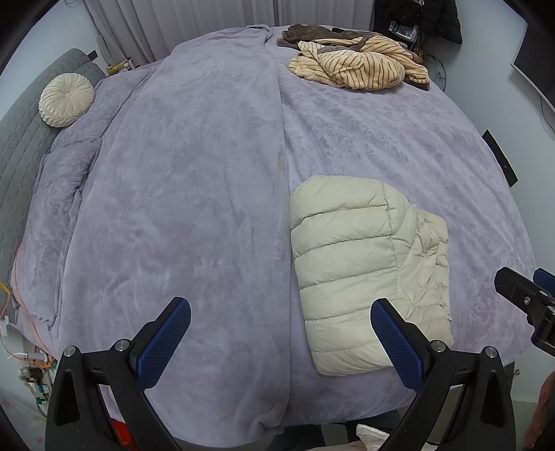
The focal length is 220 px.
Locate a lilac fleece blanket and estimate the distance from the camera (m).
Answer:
[207,207], 0.408 m

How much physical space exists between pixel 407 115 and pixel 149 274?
781mm

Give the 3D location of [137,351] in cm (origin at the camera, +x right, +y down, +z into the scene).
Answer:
(-5.4, 4.7, 5.9)

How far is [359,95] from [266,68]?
0.331 meters

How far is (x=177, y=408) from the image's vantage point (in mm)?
245

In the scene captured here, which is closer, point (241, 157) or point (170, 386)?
point (170, 386)

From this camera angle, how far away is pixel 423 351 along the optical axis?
0.058 metres

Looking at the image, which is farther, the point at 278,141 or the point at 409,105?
the point at 409,105

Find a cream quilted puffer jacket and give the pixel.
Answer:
(362, 263)

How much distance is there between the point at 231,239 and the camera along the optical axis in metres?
0.382

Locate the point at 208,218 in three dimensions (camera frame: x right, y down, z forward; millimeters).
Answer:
(-132, -14, 398)

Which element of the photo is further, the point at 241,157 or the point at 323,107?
the point at 323,107

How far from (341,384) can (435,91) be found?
3.382 ft

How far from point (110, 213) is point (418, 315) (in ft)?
2.261

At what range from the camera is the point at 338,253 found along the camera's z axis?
32.5cm

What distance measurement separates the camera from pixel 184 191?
0.425m

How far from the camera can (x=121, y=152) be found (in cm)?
51.1

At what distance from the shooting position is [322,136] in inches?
18.12

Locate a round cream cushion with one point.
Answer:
[65,100]

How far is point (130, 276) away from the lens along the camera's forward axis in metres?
0.356
